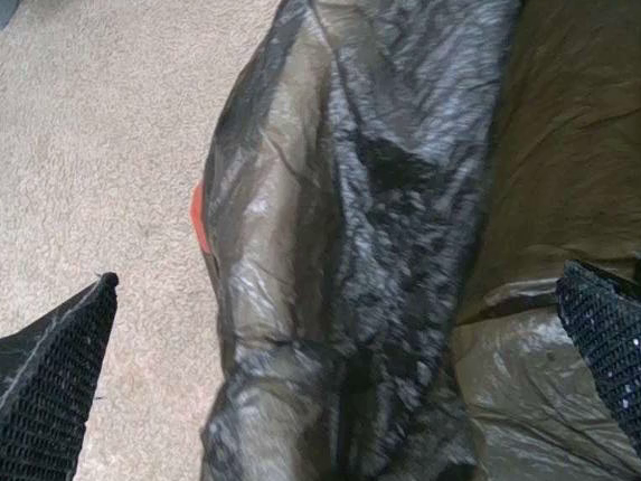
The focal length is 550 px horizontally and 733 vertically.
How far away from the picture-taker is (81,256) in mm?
419

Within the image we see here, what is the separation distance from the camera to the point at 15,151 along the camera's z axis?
0.469 meters

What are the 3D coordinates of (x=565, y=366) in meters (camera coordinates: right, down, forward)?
(0.143, 0.055, 0.325)

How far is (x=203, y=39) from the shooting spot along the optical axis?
0.486m

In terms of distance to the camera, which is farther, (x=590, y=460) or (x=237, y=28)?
(x=237, y=28)

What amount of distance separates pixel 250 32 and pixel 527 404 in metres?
0.321

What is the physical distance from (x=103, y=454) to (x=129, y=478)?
0.023m

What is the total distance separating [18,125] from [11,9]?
0.380ft

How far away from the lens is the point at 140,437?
0.359 metres

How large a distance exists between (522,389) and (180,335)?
0.739 ft

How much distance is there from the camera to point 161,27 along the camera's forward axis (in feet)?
1.637

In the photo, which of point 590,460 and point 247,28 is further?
point 247,28

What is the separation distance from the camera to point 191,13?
500mm

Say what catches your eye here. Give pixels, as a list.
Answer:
- crinkled black bag (364, 200)

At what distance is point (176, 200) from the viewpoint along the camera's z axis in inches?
16.80

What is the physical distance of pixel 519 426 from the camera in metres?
0.321

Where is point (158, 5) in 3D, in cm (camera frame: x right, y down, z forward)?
(-15.5, -16.8, 51.0)
